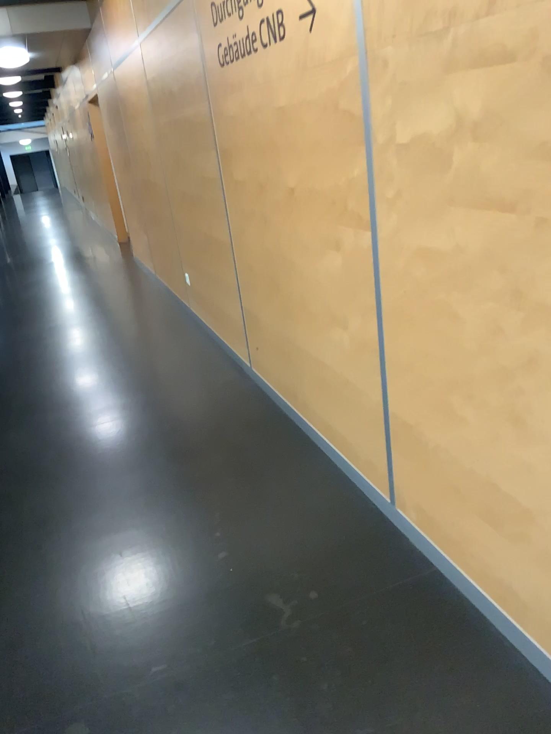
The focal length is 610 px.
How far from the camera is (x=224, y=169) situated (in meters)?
3.18

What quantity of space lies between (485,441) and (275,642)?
85 cm

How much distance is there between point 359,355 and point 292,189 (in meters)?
0.71

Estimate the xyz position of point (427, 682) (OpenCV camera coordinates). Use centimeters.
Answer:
(40, 85, 160)

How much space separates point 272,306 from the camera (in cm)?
297

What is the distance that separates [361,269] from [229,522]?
1101 millimetres

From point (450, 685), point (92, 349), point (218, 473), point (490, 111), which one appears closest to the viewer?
point (490, 111)

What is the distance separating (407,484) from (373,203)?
93 cm

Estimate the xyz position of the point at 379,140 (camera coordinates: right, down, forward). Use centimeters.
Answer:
(29, -61, 172)

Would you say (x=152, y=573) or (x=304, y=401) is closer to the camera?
(x=152, y=573)

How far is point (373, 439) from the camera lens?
225cm

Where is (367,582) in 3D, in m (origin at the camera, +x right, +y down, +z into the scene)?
(0.30, 0.72, 1.98)

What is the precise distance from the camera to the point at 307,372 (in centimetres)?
275

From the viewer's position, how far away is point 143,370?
4.04m

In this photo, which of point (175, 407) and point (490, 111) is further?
point (175, 407)

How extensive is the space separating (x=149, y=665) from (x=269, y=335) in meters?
1.72

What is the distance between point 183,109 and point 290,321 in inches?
67.1

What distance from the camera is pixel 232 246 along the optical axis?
3.38 meters

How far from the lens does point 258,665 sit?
172cm

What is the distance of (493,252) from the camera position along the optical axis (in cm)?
136

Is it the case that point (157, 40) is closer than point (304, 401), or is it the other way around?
point (304, 401)

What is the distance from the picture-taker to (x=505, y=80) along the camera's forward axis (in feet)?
3.99

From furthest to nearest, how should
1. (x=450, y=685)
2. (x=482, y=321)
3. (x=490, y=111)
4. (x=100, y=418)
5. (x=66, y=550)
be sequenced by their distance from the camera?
(x=100, y=418) > (x=66, y=550) > (x=450, y=685) > (x=482, y=321) > (x=490, y=111)
